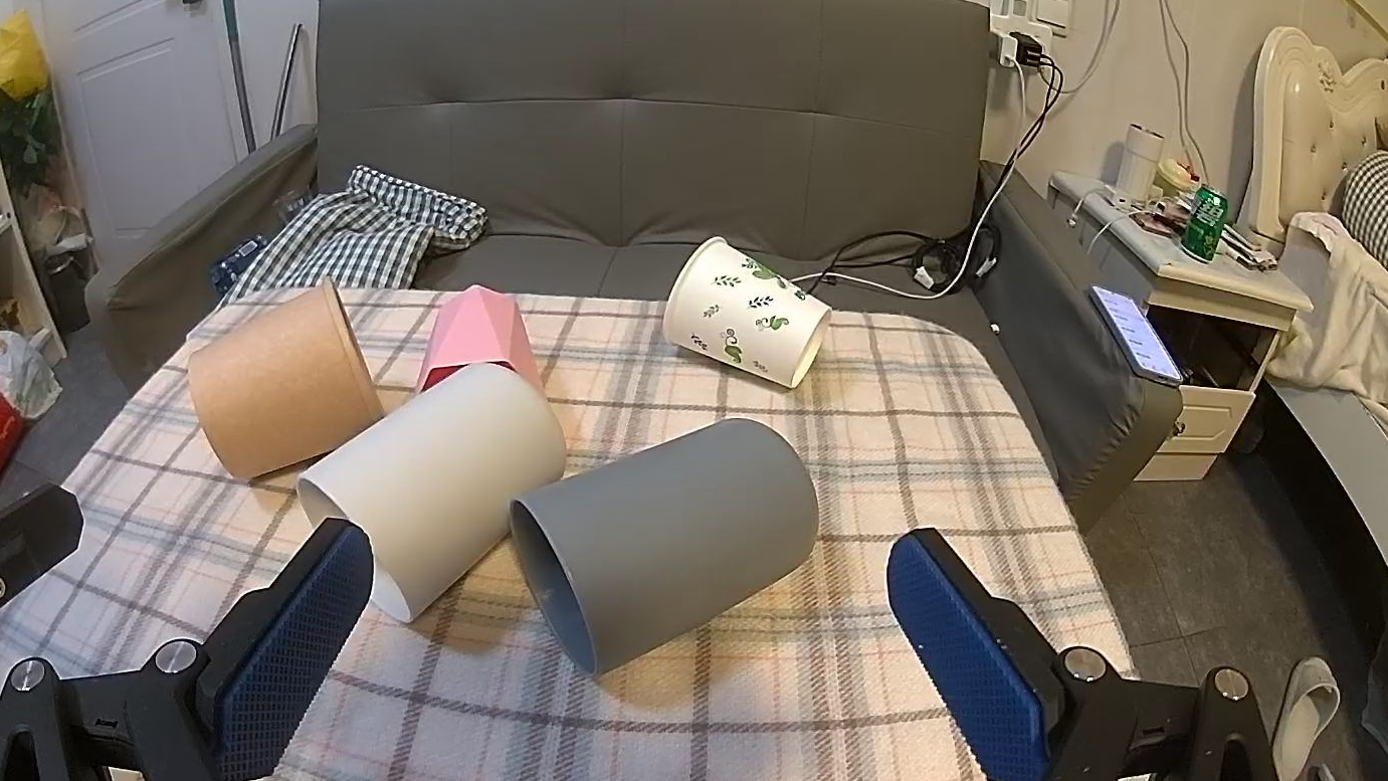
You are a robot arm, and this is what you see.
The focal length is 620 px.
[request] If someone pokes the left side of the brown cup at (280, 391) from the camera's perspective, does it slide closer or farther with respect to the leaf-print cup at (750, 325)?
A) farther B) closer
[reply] B
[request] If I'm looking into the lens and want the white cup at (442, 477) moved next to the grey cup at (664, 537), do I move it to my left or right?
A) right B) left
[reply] B
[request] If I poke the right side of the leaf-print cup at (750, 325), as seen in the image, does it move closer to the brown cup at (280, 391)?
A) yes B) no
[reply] A
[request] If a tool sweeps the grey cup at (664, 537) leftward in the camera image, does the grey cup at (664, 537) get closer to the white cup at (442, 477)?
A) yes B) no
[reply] A
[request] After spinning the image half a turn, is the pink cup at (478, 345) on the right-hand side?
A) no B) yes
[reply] B
